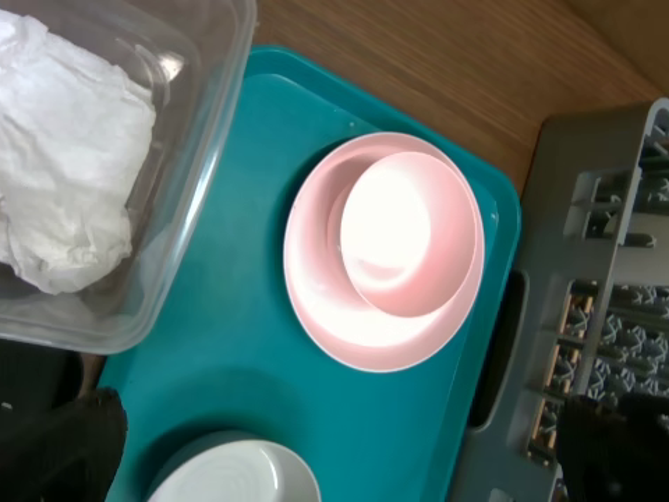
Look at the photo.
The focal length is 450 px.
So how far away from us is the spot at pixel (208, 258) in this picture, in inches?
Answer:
12.3 in.
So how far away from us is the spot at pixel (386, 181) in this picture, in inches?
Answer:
14.5 in.
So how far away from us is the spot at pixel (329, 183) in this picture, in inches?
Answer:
13.4 in.
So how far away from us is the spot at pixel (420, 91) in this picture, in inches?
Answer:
15.2 in.
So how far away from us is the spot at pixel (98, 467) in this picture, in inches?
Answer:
3.4 in.
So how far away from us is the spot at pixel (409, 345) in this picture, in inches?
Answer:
15.1 in.
